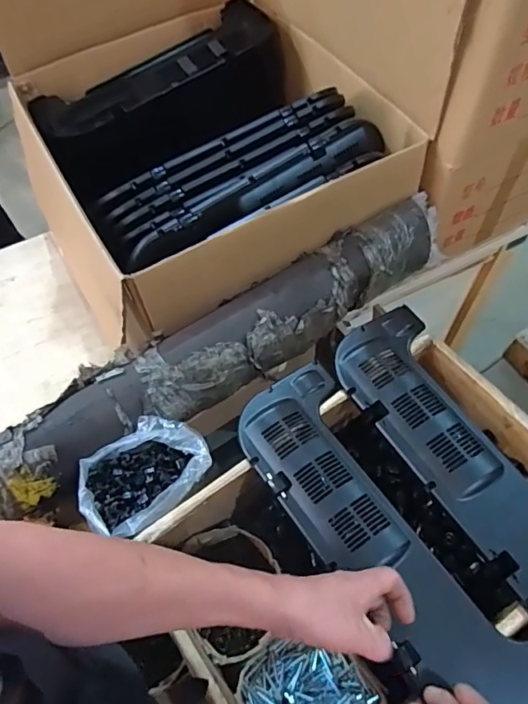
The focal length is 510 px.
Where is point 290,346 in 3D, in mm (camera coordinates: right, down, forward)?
(42, -7, 791)

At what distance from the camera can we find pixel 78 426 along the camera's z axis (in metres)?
0.70

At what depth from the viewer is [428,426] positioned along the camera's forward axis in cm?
65.0

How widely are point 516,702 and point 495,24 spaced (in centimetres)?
80.0

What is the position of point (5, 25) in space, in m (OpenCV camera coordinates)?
(-0.565, -0.709, 1.171)

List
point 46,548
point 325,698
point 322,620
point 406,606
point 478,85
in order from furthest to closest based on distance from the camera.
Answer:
1. point 478,85
2. point 325,698
3. point 406,606
4. point 322,620
5. point 46,548

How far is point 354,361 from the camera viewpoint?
0.72m

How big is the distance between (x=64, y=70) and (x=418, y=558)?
105.7 centimetres

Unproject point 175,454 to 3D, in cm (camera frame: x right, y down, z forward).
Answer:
(-12.7, 14.8, 71.5)

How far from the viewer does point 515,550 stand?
1.901ft

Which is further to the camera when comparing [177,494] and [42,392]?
[42,392]

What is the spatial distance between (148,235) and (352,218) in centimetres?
33.5

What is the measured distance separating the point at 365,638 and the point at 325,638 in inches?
1.60

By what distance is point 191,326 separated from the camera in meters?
0.78

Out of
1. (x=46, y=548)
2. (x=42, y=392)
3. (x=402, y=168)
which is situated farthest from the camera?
(x=42, y=392)

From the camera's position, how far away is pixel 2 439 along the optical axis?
68.6cm

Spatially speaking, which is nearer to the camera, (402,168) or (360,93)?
(402,168)

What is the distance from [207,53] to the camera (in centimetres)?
107.7

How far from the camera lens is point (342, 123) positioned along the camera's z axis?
82.7 cm

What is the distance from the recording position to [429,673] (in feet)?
1.65

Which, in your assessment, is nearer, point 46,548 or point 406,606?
point 46,548

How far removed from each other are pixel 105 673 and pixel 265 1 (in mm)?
1237

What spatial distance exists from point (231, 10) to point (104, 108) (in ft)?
1.15
